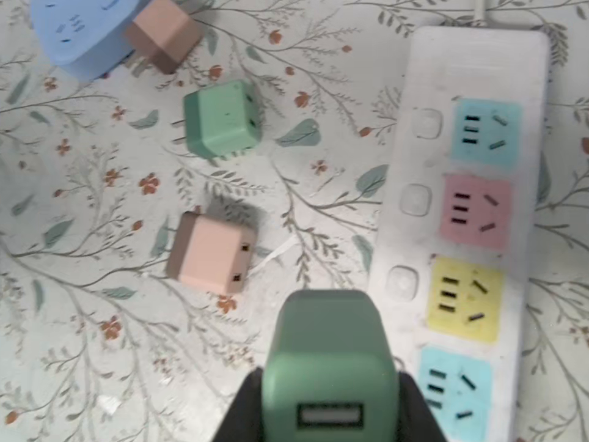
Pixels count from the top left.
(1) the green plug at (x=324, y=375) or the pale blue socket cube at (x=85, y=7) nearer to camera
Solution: The green plug
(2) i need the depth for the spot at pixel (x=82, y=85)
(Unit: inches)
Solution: 14.1 inches
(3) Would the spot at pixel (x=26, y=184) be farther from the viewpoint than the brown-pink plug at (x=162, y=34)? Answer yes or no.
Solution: Yes
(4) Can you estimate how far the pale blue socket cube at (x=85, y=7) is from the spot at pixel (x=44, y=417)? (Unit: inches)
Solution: 11.2 inches
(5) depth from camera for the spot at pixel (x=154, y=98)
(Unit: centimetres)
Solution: 33.0 centimetres
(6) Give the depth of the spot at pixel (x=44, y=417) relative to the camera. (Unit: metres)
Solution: 0.317 metres
